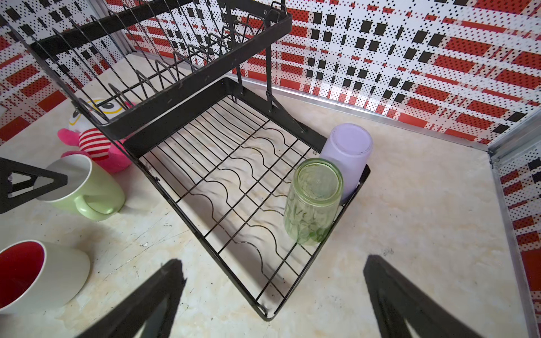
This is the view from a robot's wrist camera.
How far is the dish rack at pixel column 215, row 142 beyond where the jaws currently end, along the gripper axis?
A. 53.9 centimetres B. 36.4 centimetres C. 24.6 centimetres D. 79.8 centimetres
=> B
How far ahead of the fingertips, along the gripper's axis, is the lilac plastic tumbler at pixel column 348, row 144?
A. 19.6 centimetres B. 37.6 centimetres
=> A
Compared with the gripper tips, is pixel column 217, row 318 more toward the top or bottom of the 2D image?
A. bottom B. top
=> A
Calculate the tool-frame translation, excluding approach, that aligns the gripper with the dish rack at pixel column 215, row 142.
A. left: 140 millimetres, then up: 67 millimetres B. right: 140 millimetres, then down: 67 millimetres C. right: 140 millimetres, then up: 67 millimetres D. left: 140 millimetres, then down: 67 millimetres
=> D
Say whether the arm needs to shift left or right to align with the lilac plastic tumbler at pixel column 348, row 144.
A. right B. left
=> A
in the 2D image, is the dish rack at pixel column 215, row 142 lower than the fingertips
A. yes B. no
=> B
